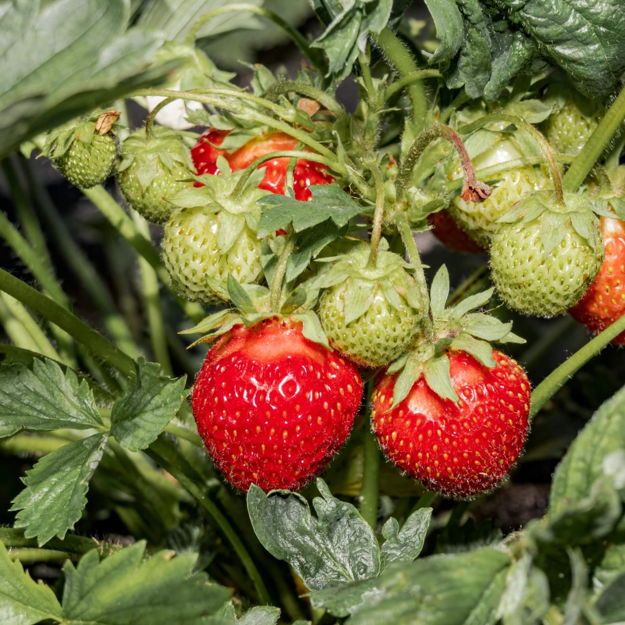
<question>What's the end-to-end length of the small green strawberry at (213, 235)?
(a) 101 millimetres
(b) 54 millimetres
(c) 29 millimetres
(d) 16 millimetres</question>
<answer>(c)</answer>
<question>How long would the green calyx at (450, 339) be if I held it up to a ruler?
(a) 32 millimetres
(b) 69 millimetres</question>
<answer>(a)</answer>
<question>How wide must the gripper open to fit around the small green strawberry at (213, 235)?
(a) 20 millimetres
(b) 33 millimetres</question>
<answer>(a)</answer>
